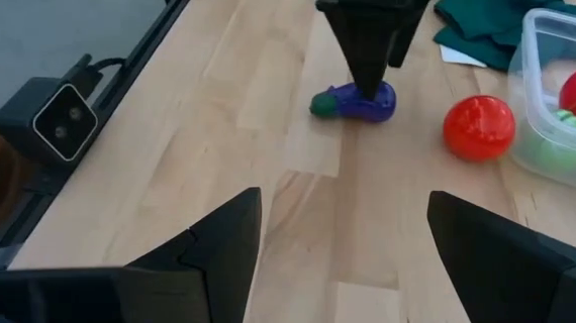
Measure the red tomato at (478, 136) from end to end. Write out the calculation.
Physical span ≈ 5.4 cm
Endpoints: (478, 95), (478, 162)
Span in the image = 162 − 95 = 67 px
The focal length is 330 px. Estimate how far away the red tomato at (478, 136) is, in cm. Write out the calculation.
Distance = focal length × physical span / span in the image = 330 × 5.4 / 67 = 26.6 cm
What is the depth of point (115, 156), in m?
0.25
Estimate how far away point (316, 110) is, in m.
0.29
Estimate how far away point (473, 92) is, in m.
0.34
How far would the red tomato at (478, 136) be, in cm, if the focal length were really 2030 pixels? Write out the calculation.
Distance = focal length × physical span / span in the image = 2030 × 5.4 / 67 = 163.6 cm
